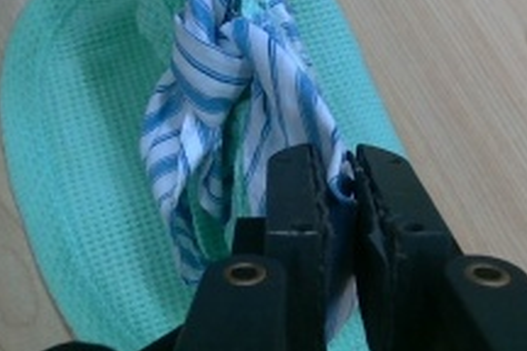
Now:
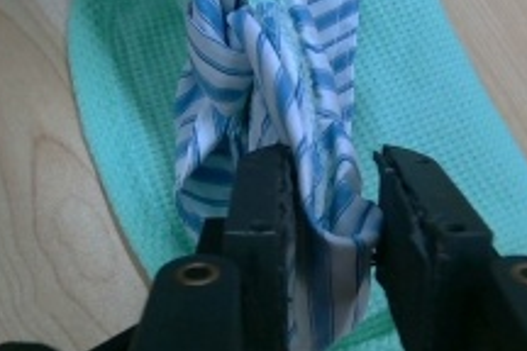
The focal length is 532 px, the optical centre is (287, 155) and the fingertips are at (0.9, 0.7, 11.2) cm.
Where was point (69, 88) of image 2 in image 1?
out of view
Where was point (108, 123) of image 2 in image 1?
[34, 174]
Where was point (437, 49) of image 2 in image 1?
[360, 99]
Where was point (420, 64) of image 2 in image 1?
[344, 111]
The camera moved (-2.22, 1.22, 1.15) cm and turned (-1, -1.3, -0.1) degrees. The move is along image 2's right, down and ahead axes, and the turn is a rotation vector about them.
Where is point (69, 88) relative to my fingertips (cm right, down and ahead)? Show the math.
Same point in image 1: out of view, so can't triangulate
Depth by eye ≈ 15.6 cm
Right of the camera = (x - centre x) * depth / focal length = (69 - 287) * 15.6 / 532 = -6.4 cm
Down from the camera = (y - centre y) * depth / focal length = (88 - 155) * 15.6 / 532 = -2.0 cm
From the fingertips = (right, down, depth) - fingertips = (-6.4, -2.0, 15.6) - (0.9, 0.7, 11.2) = (-7.3, -2.7, 4.4) cm
If I closed now, would that point be between the fingertips? no
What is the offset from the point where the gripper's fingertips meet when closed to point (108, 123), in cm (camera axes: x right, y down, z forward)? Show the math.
Same point in image 1: (34, 174)
Lens distortion: small
Corrected for the turn = (34, 174) rotated by (1, 1.3, 0.1) degrees = (49, 164)
Parallax in x = 49 - 108 = -59 px
Pixels from centre = 49 - 287 = -238 px
Depth = (focal length * move right - pixels from centre * move ahead) / parallax = (532 * (-2.22) - (-238) * 1.15) / (-59) = (-1181.04 - (-273.7)) / (-59) = -907.34 / (-59) = 15.4 cm
Right of the camera = (x - centre x) * depth / focal length = (108 - 287) * 15.4 / 532 = -5.2 cm
Down from the camera = (y - centre y) * depth / focal length = (123 - 155) * 15.4 / 532 = -0.9 cm
From the fingertips = (right, down, depth) - fingertips = (-5.2, -0.9, 15.4) - (0.9, 0.7, 11.2) = (-6.1, -1.6, 4.2) cm
If I closed now, would that point be between the fingertips? no
